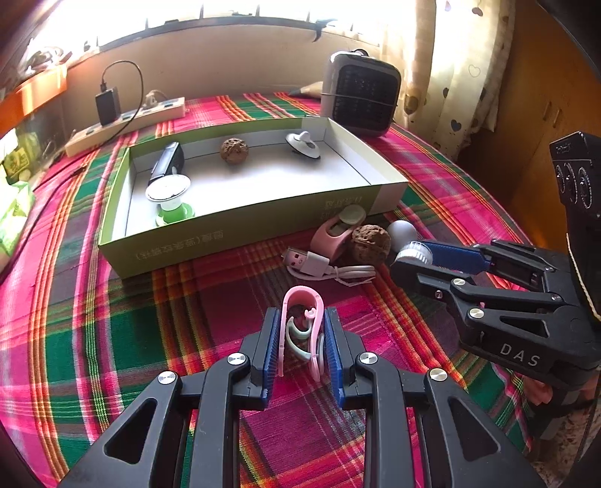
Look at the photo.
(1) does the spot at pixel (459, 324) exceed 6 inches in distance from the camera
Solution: no
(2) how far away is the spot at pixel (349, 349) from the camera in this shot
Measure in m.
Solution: roughly 0.084 metres
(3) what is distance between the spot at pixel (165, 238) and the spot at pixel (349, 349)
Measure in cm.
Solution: roughly 11.2 centimetres
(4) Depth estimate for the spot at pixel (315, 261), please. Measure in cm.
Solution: roughly 13.6 centimetres
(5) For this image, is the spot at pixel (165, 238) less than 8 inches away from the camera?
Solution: yes
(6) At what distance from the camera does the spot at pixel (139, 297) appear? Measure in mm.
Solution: roughly 118 millimetres
